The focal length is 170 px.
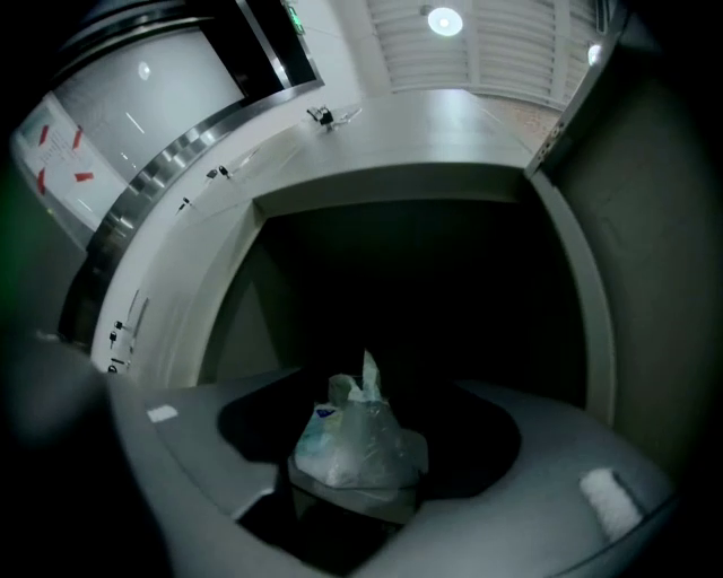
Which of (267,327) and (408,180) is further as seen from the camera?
(267,327)

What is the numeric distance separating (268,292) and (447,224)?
193mm

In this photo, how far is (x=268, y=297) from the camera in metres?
0.183

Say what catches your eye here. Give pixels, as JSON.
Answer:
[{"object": "soft plastic packet", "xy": [358, 439]}]

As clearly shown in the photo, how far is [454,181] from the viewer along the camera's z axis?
93 millimetres

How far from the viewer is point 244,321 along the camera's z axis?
0.508 feet

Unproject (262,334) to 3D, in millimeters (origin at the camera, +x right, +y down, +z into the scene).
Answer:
(-115, 56, 176)

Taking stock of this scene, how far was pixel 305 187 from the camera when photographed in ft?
0.426

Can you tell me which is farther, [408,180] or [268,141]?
[268,141]

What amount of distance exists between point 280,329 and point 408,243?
7.11 inches

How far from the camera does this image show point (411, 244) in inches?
5.81

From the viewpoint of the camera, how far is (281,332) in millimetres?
204

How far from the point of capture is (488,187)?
0.088 m

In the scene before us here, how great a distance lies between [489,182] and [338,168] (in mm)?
110

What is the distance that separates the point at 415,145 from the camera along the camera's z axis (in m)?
0.108

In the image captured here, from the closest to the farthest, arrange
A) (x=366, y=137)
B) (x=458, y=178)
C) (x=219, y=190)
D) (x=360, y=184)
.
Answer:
1. (x=458, y=178)
2. (x=360, y=184)
3. (x=366, y=137)
4. (x=219, y=190)

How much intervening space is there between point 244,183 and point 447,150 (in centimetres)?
26.5

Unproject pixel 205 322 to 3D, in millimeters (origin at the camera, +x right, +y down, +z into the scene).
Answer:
(-135, 31, 114)
